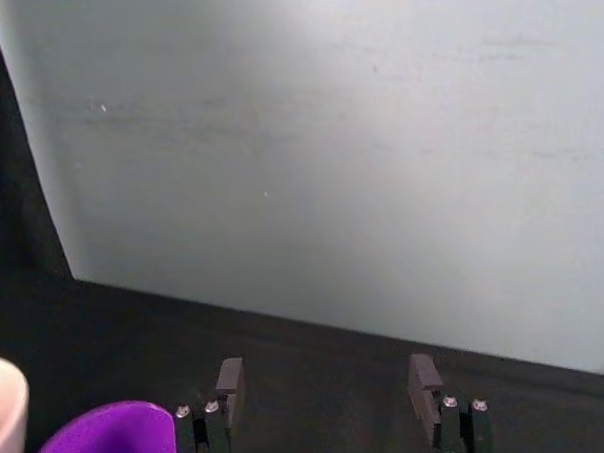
The spot at pixel [249, 48] is at a depth of 64.8 centimeters.
The spot at pixel [41, 101] appears at a camera distance of 80.3 centimeters.
From the look of it, the spot at pixel [278, 91] is 65.8 centimeters from the camera.
distance from the spot at pixel [278, 91] to the spot at pixel [519, 355] is roughly 59.6 centimeters
The camera's distance to the spot at pixel [159, 8] comes out to 66.8 centimeters.
The camera's distance to the spot at pixel [519, 355] comes out to 70.4 centimeters.
The scene depth at the spot at pixel [388, 305] is 73.8 centimeters.
The camera sees the spot at pixel [309, 289] at a depth of 77.2 centimeters.
